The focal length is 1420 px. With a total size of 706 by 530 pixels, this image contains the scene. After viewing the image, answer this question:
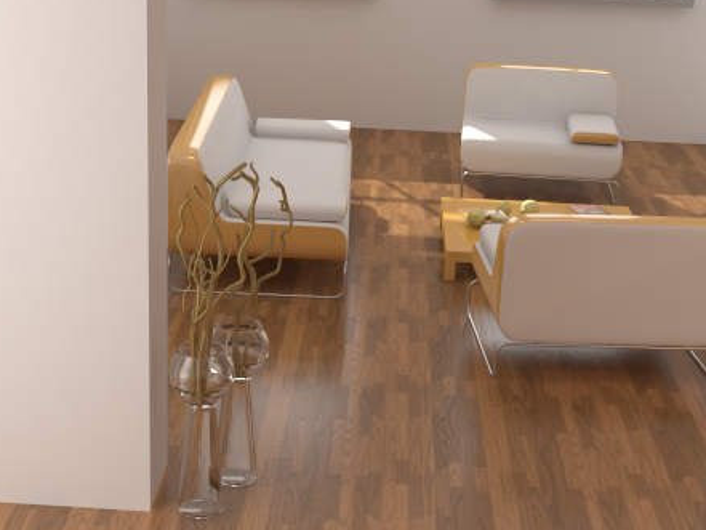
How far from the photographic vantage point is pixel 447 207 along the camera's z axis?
24.8 feet

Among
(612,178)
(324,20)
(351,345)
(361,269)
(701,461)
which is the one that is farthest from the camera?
(324,20)

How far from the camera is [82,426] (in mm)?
4349

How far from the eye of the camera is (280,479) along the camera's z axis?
15.4 ft

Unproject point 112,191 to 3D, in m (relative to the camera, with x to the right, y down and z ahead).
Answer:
(-0.70, -0.21, 4.12)

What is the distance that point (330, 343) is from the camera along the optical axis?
595 centimetres

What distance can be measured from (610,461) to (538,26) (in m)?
5.42

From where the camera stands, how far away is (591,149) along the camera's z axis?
8192 millimetres

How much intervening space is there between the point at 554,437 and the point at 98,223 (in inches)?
75.6

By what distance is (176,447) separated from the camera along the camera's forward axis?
16.1 feet

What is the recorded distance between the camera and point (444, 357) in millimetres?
5850

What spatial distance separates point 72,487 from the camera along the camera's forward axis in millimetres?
4413

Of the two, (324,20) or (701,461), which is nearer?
(701,461)

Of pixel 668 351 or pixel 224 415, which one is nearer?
pixel 224 415

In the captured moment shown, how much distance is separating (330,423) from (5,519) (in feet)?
4.31

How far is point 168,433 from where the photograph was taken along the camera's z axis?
5.00 meters

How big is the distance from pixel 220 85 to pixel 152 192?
368 cm

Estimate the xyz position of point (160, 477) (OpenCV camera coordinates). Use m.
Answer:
(-0.63, 0.70, 4.62)

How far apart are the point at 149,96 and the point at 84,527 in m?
1.33

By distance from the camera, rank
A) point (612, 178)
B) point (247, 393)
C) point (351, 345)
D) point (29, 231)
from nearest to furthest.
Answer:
1. point (29, 231)
2. point (247, 393)
3. point (351, 345)
4. point (612, 178)

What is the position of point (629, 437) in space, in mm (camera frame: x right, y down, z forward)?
(1004, 629, 5163)

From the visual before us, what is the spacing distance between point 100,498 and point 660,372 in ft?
8.18

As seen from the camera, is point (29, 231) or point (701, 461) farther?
point (701, 461)
